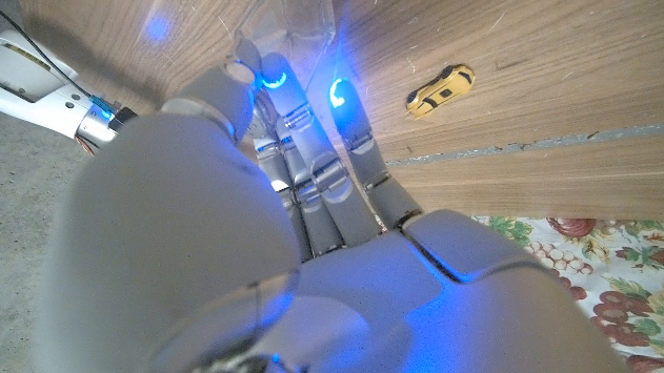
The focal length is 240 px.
Distance of the surface at column 557, row 122 relative to the toy car @ column 439, row 89 (centimeters)?
14.0 cm

how about the toy car @ column 439, row 89, is it farther than 15 cm from the camera
yes

How far is the surface at column 106, row 54 from me, looking through this camera (centimeters)?
33.9 cm

I want to know how far the surface at column 535, row 54 is from the camera. (in centimeters)
20.9 cm

the surface at column 455, row 187 vs the surface at column 557, row 122, which is further away
the surface at column 455, row 187

